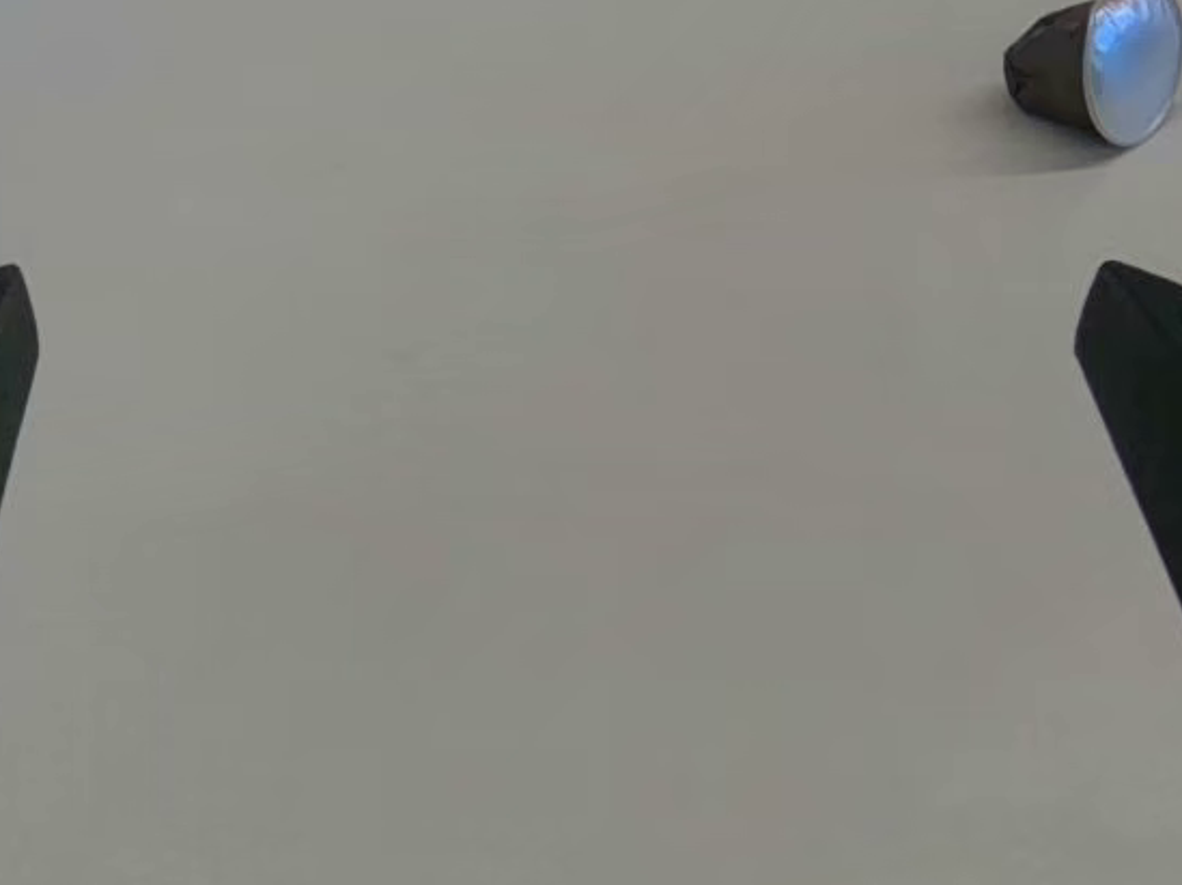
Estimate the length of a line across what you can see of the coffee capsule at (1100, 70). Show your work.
Actual size ≈ 3.4 cm
Edge pixels: (1077, 5), (1128, 147)
Apparent size = √((1128 − 1077)² + (147 − 5)²) = 151 px
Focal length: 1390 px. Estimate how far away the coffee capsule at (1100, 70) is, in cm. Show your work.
Depth = focal length × actual size ÷ apparent size = 1390 × 3.4 ÷ 151 = 31.3 cm
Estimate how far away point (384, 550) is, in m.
0.244
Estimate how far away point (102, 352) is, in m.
0.295
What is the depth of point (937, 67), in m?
0.341
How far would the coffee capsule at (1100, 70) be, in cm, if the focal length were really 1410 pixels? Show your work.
Depth = focal length × actual size ÷ apparent size = 1410 × 3.4 ÷ 151 = 31.7 cm
